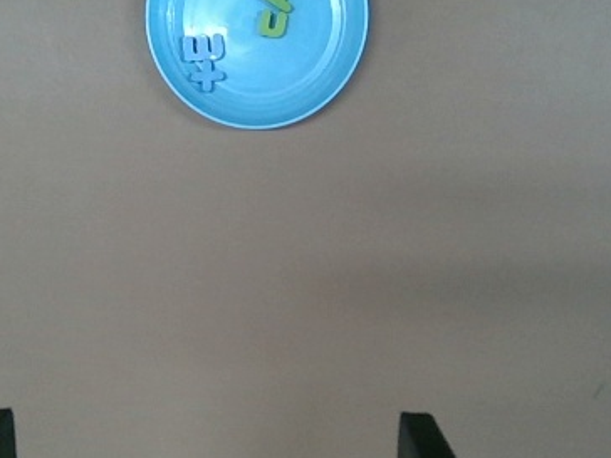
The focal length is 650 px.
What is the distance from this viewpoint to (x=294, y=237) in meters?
0.641

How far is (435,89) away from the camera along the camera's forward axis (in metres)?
0.620

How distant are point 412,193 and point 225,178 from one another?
180 mm

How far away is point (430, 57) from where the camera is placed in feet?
2.013

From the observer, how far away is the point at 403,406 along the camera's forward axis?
683 mm

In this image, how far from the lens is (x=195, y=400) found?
0.670 metres

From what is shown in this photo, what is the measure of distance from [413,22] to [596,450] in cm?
47.3

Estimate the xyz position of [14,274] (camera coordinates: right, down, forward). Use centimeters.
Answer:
(-29.4, 4.6, 63.4)

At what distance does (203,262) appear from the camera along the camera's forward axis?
0.641 meters

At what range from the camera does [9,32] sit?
0.587 meters

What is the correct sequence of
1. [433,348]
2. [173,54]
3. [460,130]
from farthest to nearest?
1. [433,348]
2. [460,130]
3. [173,54]

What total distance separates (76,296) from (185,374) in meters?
0.137

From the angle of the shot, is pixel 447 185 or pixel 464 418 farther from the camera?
pixel 464 418

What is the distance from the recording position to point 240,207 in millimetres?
632

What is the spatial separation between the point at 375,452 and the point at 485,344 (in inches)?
6.27

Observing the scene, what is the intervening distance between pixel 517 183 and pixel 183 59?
33.9 cm

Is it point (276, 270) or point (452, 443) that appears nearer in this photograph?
point (276, 270)

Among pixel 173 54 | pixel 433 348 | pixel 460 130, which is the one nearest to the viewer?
pixel 173 54

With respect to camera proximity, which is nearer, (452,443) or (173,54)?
(173,54)

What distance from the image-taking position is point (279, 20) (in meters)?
0.592

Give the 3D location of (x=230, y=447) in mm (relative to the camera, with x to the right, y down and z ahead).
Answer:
(-79, 227, 683)

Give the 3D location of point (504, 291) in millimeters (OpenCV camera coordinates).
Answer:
(195, 61, 663)

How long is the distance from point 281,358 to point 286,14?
337mm
